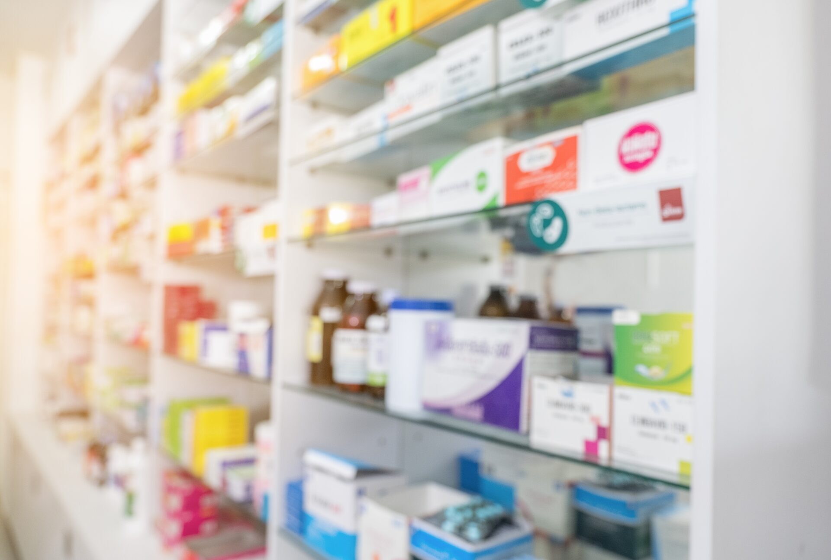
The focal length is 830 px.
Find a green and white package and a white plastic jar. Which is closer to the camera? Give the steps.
Green and white package: pixel (653, 351), depth ≈ 61.7 cm
White plastic jar: pixel (410, 350), depth ≈ 82.4 cm
Depths: 61.7 < 82.4
Closer: green and white package
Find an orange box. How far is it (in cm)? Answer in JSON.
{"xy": [542, 166], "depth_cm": 70.9}
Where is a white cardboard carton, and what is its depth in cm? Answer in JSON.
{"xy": [642, 145], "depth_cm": 63.3}
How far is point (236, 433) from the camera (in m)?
1.281
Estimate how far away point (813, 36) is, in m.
0.630
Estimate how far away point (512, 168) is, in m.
0.741
